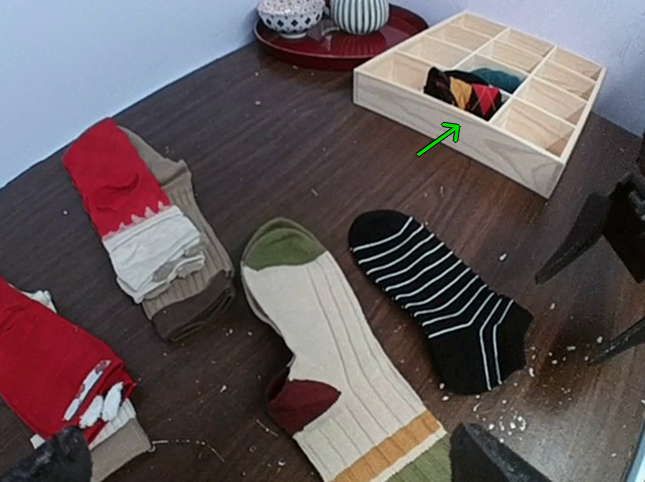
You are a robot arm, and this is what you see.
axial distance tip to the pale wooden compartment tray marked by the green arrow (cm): 37.3
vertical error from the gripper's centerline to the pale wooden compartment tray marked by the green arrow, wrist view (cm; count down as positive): -2.1
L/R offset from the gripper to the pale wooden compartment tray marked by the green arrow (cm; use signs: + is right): +20.1
